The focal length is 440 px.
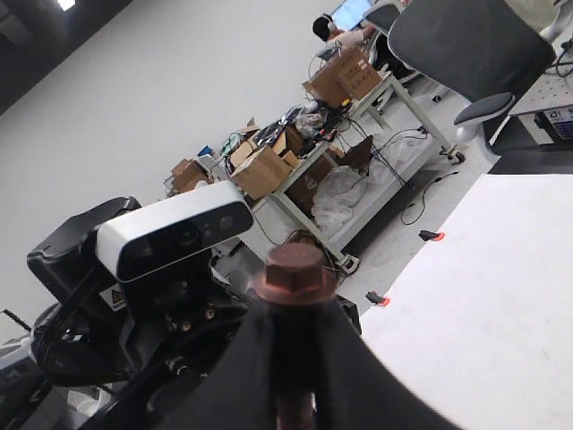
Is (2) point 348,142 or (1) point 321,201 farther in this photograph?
(2) point 348,142

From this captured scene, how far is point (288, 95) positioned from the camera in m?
4.55

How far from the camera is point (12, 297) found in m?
4.28

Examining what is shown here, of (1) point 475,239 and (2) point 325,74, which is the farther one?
(2) point 325,74

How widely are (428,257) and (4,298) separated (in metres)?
4.65

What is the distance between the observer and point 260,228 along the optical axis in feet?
10.72

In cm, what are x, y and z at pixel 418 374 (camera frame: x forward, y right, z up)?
(61.4, 17.8, -24.3)

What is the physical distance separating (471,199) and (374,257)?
1.93 m

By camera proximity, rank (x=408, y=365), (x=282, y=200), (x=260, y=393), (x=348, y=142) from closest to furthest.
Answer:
(x=260, y=393)
(x=408, y=365)
(x=282, y=200)
(x=348, y=142)

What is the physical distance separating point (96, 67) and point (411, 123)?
2993 mm

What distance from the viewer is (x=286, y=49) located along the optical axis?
451.5 centimetres

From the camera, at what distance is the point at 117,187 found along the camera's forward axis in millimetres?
4353

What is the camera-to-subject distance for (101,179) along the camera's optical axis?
4.32 m

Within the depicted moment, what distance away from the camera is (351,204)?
3032 millimetres

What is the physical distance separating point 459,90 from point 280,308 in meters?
1.68

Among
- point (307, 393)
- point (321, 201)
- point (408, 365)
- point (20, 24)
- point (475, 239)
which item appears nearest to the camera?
point (307, 393)

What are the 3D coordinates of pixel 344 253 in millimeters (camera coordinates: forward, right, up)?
(2971, 366, -361)

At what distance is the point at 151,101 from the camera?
436.9cm

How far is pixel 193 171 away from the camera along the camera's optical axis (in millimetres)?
4181

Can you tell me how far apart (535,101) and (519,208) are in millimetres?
249

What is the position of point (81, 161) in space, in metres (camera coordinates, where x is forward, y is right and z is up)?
(4.293, -2.023, 0.368)

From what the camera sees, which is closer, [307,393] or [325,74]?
[307,393]

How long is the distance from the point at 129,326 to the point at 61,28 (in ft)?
15.57
